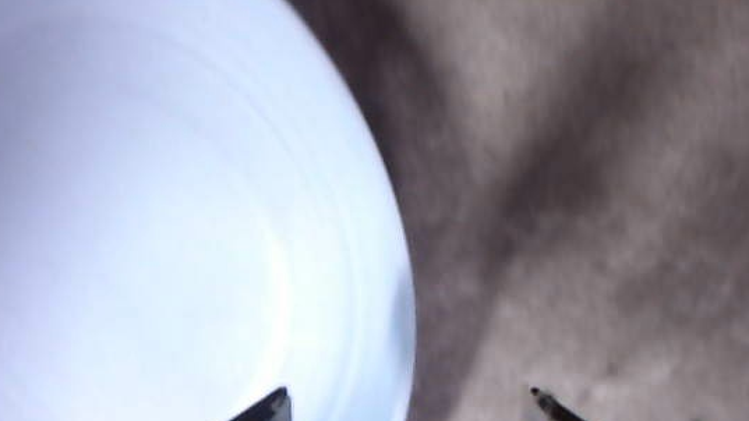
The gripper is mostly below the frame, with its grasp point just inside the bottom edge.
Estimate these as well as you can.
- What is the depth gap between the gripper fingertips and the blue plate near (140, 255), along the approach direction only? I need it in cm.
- 5.9 cm.
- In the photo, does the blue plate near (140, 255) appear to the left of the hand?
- Yes.
